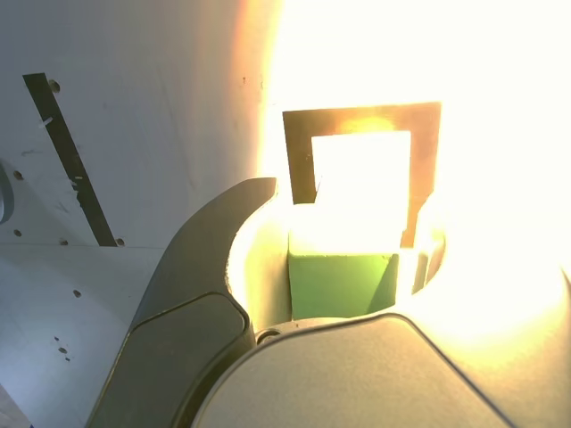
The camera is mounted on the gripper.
[request] Estimate the distance between the camera and the spot at (501, 23).
[reply] 179 millimeters
[request] What's the 3D distance the spot at (535, 102) to the spot at (501, 23)?
[reply] 48 millimeters
[request] how far is the spot at (365, 156) from the spot at (178, 136) in real life
[reply] 132 millimeters
[request] Calculate the distance from the spot at (67, 321) to the spot at (530, 154).
[reply] 466 millimeters
[request] Tell me whether the spot at (67, 321) is closer to the camera than the spot at (365, 156).
[reply] No
[request] Camera-to-spot at (535, 102) range?
[reply] 193 millimeters
